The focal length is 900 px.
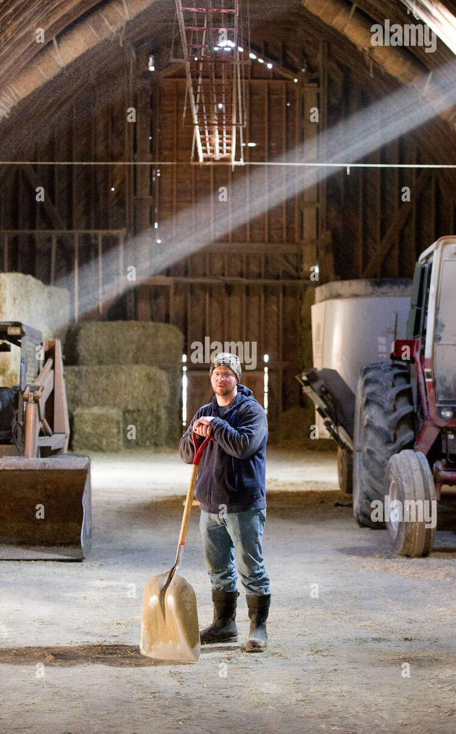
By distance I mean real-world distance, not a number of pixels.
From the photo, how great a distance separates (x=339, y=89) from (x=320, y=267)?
4642mm

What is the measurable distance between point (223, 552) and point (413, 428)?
154 inches

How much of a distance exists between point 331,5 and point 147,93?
7388mm

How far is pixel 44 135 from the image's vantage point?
22.2 meters

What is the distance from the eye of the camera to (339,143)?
23.2 metres

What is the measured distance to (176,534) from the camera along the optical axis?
8.97m

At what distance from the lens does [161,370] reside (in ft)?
70.2

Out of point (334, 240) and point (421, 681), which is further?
point (334, 240)

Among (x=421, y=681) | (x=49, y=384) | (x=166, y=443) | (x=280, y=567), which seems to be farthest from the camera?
(x=166, y=443)

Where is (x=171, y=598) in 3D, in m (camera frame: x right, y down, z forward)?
(-0.29, 1.18, 4.54)

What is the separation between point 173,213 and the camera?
23.2 metres

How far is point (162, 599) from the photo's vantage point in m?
4.58

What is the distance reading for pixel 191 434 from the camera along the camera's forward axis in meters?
5.04

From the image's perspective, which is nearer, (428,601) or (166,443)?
(428,601)

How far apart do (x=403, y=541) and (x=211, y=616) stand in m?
2.51

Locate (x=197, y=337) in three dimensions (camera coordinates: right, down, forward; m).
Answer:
(-0.79, -0.77, 23.00)

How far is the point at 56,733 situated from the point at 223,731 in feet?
2.18

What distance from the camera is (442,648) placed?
493 cm

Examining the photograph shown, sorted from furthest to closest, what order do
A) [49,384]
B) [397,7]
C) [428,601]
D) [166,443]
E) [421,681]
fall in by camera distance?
[166,443], [397,7], [49,384], [428,601], [421,681]

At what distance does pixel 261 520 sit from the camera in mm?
4968

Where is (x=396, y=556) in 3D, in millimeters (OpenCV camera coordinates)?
(1450, 1631, 7691)

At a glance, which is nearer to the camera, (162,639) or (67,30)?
(162,639)

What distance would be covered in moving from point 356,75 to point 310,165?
6.18 m
